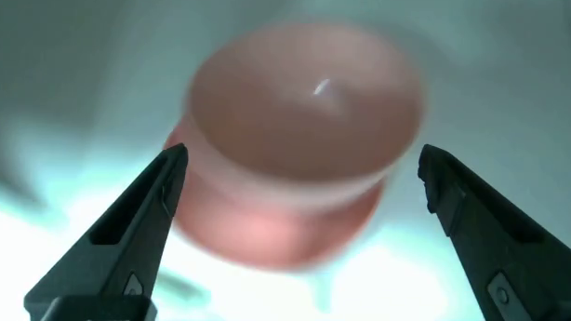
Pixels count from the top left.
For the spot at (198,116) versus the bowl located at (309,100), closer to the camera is the spot at (198,116).
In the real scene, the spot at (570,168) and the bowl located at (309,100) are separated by 18.9 cm, point to point.
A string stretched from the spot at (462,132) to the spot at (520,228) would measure 17.8 cm.
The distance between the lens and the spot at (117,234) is 8.1 cm.
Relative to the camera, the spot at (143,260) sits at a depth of 8.2 cm.
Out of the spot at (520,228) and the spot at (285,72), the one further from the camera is the spot at (285,72).
